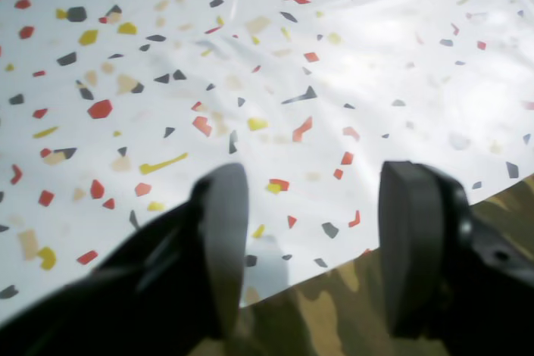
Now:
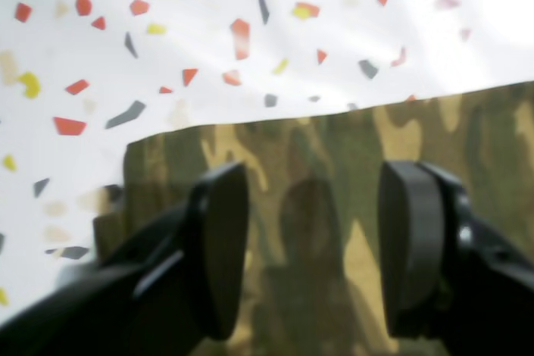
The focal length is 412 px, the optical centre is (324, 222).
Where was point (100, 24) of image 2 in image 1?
[110, 205]
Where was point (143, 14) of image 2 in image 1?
[145, 195]
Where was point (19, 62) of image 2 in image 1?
[39, 239]
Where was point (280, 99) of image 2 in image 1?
[259, 261]
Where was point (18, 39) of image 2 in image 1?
[40, 220]
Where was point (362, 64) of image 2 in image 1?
[325, 225]
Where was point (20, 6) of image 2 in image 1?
[44, 193]
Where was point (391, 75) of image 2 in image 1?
[349, 233]
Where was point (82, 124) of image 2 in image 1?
hidden
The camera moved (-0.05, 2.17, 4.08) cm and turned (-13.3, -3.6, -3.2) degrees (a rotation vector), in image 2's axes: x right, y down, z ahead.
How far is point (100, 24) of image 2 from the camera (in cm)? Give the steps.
Match in image 1: (110, 205)
Lens distortion: small
Without the rotation = (110, 205) rotated by (13.3, 3.6, 3.2) degrees = (138, 97)
Parallax in y = 97 - 24 = 73 px
Pixels from centre = 97 - 222 = -125 px
Depth = (focal length * move down - pixels from centre * move ahead) / parallax = (412 * 2.17 - (-125) * 4.08) / 73 = (894.04 - (-510)) / 73 = 1404.04 / 73 = 19.2 cm
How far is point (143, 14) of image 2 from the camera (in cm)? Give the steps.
Match in image 1: (145, 195)
Lens distortion: small
Without the rotation = (145, 195) rotated by (13.3, 3.6, 3.2) degrees = (172, 88)
Parallax in y = 88 - 14 = 74 px
Pixels from centre = 88 - 222 = -134 px
Depth = (focal length * move down - pixels from centre * move ahead) / parallax = (412 * 2.17 - (-134) * 4.08) / 74 = (894.04 - (-546.72)) / 74 = 1440.76 / 74 = 19.5 cm
